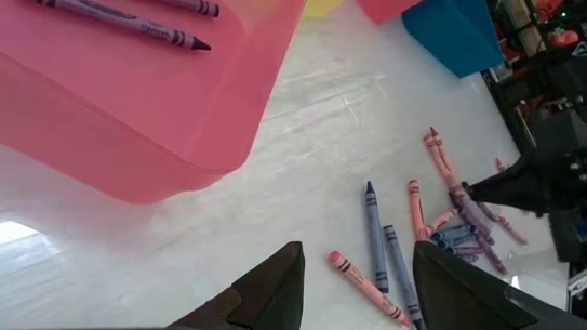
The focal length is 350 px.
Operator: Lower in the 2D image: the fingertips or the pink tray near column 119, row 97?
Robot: The fingertips
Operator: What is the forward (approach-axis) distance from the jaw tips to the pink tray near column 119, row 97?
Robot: Roughly 8.5 cm
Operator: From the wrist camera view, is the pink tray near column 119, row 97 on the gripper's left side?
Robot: Yes
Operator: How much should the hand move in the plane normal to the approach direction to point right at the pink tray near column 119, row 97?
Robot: Left by 11.5 cm, up by 4.3 cm
